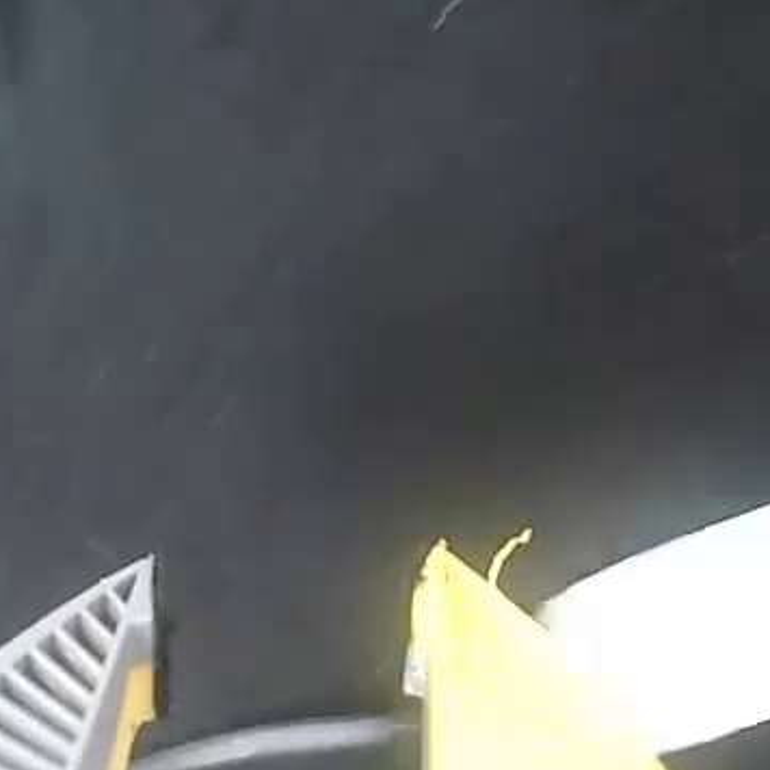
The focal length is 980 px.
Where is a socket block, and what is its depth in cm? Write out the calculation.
Location: (723, 619)
Edge pixels: (692, 532), (765, 722)
Apparent span = sqrt((765 - 692)^2 + (722 - 532)^2) = 204 px
Physical span: about 3.3 cm
Distance = focal length * physical span / apparent span = 980 * 3.3 / 204 = 15.9 cm
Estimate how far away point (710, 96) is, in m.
0.184
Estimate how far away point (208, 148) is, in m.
0.187
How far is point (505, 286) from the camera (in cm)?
18.5
